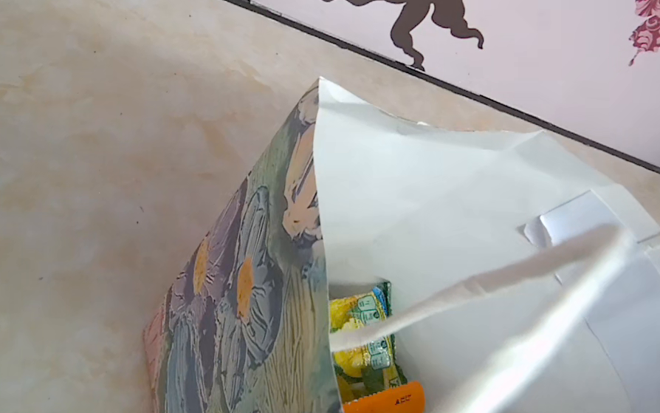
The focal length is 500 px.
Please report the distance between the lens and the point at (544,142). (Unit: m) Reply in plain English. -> The depth of the point at (544,142) is 0.216 metres.
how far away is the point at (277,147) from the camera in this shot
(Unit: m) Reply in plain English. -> The z-distance from the camera to the point at (277,147) is 0.163 metres.
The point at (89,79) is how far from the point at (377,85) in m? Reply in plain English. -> Between the point at (377,85) and the point at (89,79), the distance is 0.343 metres.
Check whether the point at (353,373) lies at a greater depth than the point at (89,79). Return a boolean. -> False
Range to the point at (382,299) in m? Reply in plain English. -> In camera coordinates, the point at (382,299) has a depth of 0.326 metres.
